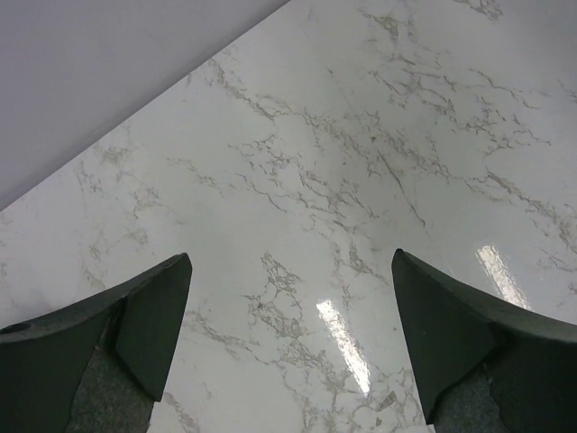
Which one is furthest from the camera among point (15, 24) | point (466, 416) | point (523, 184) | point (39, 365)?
point (523, 184)

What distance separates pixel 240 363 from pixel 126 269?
17.2 centimetres

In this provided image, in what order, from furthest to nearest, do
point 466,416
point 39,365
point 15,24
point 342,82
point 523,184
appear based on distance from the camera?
point 342,82
point 523,184
point 15,24
point 466,416
point 39,365

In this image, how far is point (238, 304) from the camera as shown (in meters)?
0.378

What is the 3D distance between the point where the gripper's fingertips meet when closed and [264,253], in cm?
22.5

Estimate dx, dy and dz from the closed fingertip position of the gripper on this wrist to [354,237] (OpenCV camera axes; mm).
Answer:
(62, 1, 200)

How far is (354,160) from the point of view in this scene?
1.150 ft

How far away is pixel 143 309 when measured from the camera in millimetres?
104

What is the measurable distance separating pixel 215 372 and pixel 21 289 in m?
0.286

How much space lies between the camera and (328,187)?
0.357 metres

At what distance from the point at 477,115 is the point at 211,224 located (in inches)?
11.25

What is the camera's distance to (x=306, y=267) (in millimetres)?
361

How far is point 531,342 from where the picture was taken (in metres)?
0.063

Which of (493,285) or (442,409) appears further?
(493,285)

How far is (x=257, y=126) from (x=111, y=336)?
12.47 inches

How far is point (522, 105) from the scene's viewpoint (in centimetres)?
31.5

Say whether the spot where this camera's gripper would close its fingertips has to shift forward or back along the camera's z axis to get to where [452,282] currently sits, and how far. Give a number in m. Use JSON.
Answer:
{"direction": "back", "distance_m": 0.040}

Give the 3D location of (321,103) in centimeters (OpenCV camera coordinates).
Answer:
(2.8, -11.7, 36.0)

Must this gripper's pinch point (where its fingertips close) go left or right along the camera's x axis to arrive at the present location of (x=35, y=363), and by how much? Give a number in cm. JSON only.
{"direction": "left", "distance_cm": 4.3}

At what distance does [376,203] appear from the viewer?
0.345 metres

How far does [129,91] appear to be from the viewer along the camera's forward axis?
1.274ft

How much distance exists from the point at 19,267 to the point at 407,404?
49.2 centimetres

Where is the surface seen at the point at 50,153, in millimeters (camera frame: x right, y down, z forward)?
(-292, -77, 420)

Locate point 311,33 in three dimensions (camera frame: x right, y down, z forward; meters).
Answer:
(0.018, -0.191, 0.364)

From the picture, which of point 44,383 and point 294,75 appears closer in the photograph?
point 44,383

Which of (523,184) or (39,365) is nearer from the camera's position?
(39,365)
